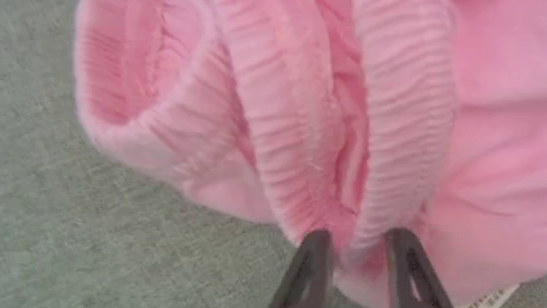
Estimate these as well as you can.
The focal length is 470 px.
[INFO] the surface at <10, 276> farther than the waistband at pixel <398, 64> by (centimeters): 3.4
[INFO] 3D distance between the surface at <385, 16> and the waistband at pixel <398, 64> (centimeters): 0.9
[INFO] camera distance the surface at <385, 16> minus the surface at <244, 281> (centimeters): -3.5
